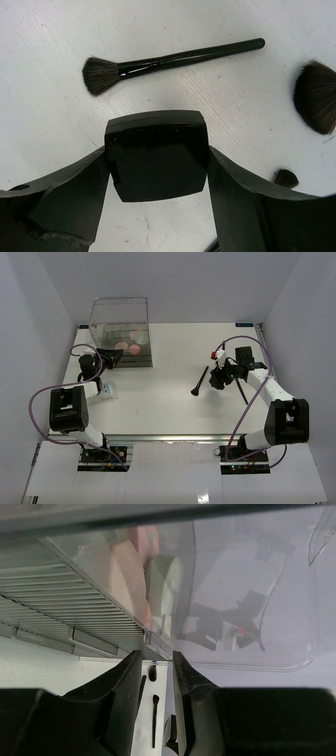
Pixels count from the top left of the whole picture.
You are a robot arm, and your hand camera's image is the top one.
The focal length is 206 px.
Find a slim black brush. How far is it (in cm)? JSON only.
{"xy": [168, 60], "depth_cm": 21.0}
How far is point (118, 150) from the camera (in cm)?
13.0
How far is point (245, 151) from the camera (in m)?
0.231
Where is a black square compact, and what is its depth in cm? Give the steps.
Position in the image: (155, 158)
Opposite edges: (107, 161), (209, 149)
Size in the image = √((209 - 107)² + (161 - 149)²) = 103 px
Real size ≈ 6.8 cm
Depth = focal length × real size / size in the image = 206 × 6.8 / 103 = 13.6 cm
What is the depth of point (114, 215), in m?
0.250
